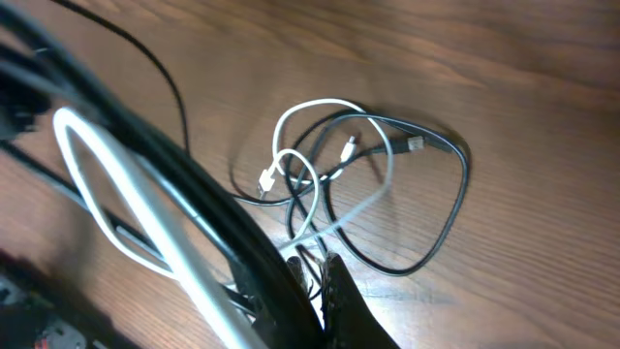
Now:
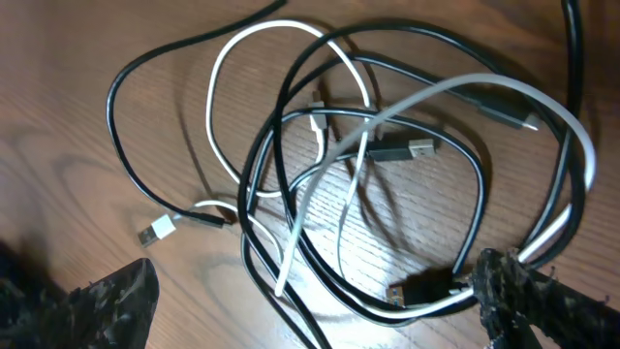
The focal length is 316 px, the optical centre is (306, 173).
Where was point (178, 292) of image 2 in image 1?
[220, 279]
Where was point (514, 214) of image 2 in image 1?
[473, 181]
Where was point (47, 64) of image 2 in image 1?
[122, 102]
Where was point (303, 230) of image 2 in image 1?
[335, 208]
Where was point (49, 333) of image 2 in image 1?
on the gripper
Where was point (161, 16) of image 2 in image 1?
[230, 69]
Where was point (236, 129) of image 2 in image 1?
[284, 142]
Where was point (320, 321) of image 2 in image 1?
hidden
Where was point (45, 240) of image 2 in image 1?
[81, 253]
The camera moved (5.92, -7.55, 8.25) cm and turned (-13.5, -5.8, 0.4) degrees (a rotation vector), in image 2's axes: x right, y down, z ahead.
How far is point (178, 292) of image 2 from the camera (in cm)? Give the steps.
Same point in image 1: (220, 279)
Lens distortion: small
Corrected for the turn = (220, 279) rotated by (13.5, 5.8, -0.4) degrees = (257, 200)
Shift in y = 200 - 292 = -92 px
Pixels from centre = 200 - 173 = 27 px
Depth = (focal length × move down - pixels from centre × move ahead) / shift = (316 × (-7.55) - 27 × 8.25) / (-92) = (-2385.8 - 222.75) / (-92) = -2608.55 / (-92) = 28.4 cm
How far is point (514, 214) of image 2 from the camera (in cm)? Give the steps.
Same point in image 1: (473, 181)
Lens distortion: small
Corrected for the turn = (473, 181) rotated by (13.5, 5.8, -0.4) degrees = (521, 102)
Shift in y = 102 - 214 = -112 px
Pixels from centre = 102 - 173 = -71 px
Depth = (focal length × move down - pixels from centre × move ahead) / shift = (316 × (-7.55) - (-71) × 8.25) / (-112) = (-2385.8 - (-585.75)) / (-112) = -1800.05 / (-112) = 16.1 cm
